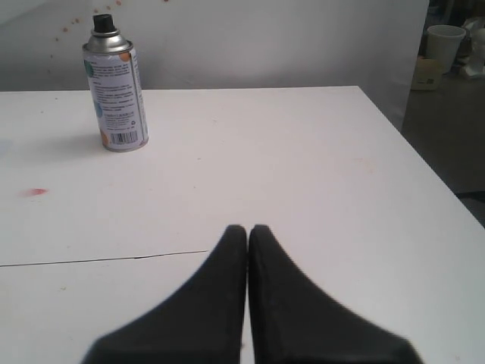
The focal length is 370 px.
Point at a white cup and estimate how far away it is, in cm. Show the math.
Position in the image: (445, 38)
Edges: (428, 40), (456, 52)
Size in pixels = sqrt((456 - 428)^2 + (52 - 40)^2) = 30 px
True size: about 22.5 cm
Depth = focal length * true size / size in pixels = 370 * 22.5 / 30 = 277.5 cm
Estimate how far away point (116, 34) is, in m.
0.444
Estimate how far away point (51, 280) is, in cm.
32.5
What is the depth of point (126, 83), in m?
0.455
